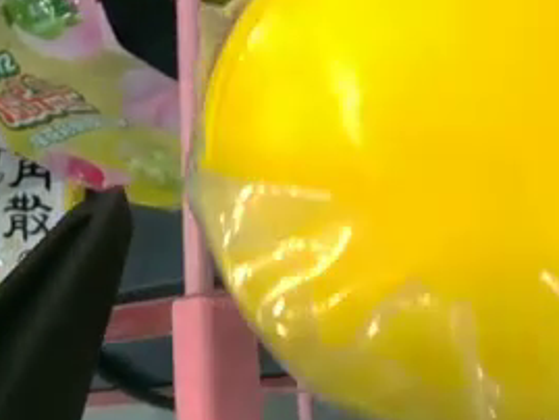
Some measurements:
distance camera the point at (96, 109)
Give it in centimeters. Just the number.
35.2
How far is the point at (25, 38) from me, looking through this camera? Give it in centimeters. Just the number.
32.0
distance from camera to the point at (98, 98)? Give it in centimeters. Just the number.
34.1
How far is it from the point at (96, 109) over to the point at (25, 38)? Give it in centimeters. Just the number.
4.7
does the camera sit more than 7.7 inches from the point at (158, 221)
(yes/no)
yes
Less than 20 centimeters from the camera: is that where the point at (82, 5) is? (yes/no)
no
